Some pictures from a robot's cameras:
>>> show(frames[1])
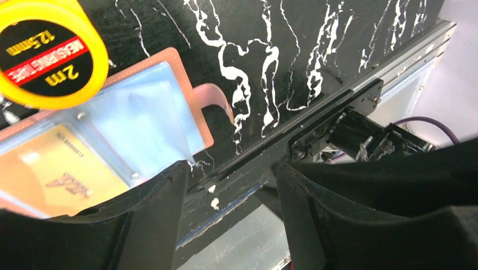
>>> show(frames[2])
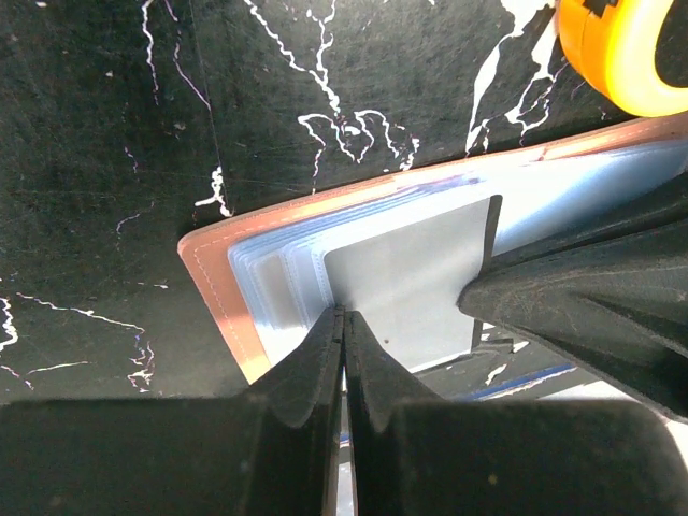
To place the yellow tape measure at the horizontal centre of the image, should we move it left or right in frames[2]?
left
